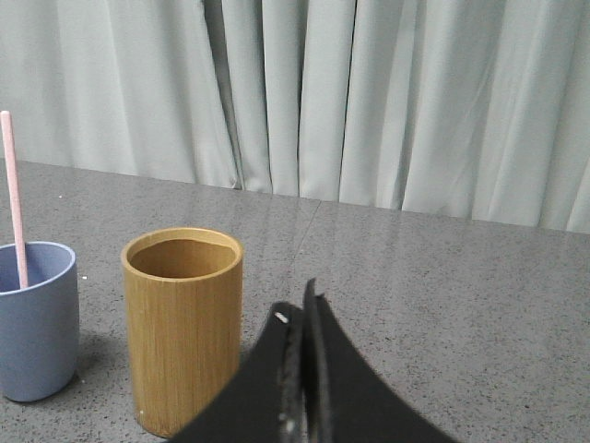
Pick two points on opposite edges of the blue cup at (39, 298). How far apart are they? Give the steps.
Real span ≈ 12.0 cm
Opposite edges: (39, 242), (39, 399)
Apparent span = 399 - 242 = 157 px
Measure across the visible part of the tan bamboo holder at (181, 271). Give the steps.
Real span ≈ 7.5 cm
Opposite edges: (128, 336), (239, 326)
Apparent span = √((239 - 128)² + (336 - 326)²) = 111 px
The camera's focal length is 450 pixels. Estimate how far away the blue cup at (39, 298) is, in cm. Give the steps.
Depth = focal length × real span / apparent span = 450 × 12.0 / 157 = 34.4 cm
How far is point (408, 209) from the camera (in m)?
0.78
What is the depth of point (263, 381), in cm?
7.7
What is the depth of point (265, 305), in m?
0.49
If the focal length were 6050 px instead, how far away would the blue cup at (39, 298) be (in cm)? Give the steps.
Depth = focal length × real span / apparent span = 6050 × 12.0 / 157 = 462.4 cm
